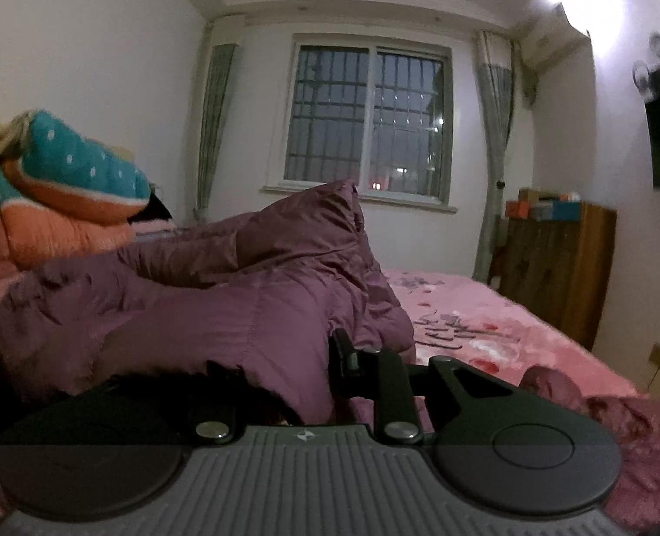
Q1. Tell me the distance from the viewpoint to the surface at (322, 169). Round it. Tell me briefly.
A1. Approximately 2.5 m.

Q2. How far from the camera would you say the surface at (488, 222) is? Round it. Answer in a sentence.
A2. Its depth is about 2.3 m.

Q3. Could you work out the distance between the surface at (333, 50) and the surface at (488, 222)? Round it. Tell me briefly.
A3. About 1.9 m, straight-line.

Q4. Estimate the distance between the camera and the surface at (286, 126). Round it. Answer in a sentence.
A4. The camera is 2.4 m from the surface at (286, 126).

